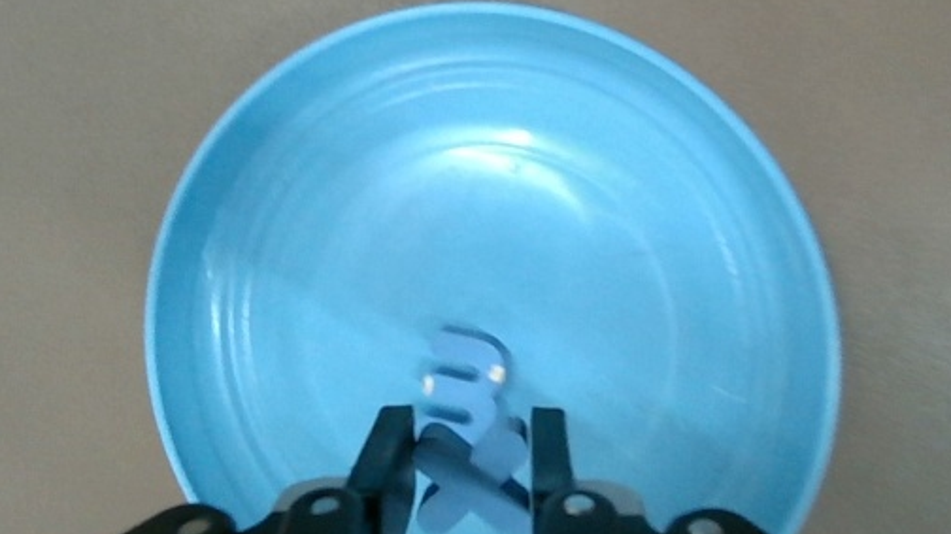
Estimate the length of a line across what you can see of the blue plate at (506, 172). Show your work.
Actual span ≈ 19.1 cm
Opposite edges: (155, 256), (826, 277)
Span in pixels = √((826 - 155)² + (277 - 256)²) = 671 px
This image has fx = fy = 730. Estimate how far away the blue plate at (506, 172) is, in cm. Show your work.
Distance = focal length · actual span / span in pixels = 730 · 19.1 / 671 = 20.8 cm
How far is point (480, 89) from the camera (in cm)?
21.4
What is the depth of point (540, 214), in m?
0.220
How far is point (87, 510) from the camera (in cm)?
25.7
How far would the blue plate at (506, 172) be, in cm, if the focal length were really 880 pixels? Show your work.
Distance = focal length · actual span / span in pixels = 880 · 19.1 / 671 = 25.0 cm
